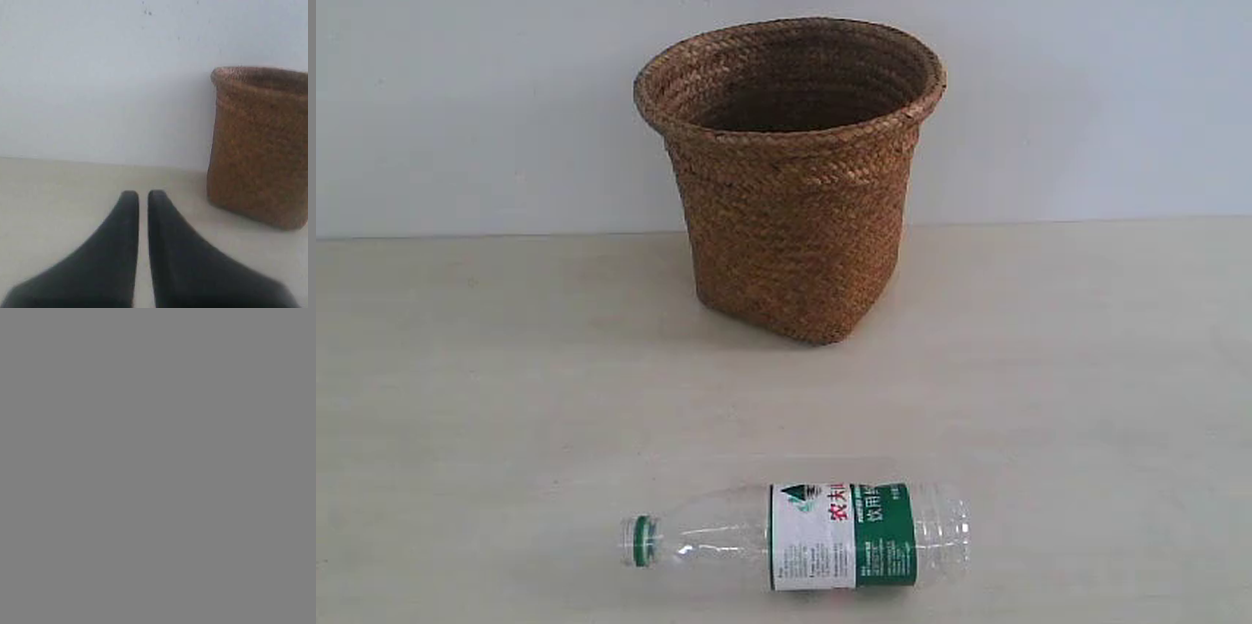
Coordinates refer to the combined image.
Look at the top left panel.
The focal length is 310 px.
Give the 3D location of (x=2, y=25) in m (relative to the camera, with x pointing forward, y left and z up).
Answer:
(0.567, 0.278, 0.236)

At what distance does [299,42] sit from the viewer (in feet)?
2.030

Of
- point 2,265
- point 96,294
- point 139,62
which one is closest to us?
point 96,294

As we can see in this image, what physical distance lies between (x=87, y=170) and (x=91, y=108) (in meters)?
0.132

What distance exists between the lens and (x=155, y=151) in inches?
27.69

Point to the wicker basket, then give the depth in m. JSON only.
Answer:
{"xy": [277, 144], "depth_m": 0.482}

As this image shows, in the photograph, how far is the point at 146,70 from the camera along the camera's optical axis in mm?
622

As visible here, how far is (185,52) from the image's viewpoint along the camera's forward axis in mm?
612

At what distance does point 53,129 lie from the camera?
0.663 meters

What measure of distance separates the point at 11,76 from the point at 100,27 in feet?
0.657

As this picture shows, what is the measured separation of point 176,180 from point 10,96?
380 millimetres

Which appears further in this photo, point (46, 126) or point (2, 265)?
point (46, 126)

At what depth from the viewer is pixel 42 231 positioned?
0.473m

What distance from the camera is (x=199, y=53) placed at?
2.014 ft

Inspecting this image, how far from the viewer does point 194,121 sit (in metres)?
0.678

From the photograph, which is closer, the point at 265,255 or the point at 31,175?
the point at 265,255

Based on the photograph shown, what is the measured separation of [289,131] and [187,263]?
44.7 cm

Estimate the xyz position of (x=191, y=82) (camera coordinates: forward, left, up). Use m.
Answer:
(0.638, -0.076, 0.145)
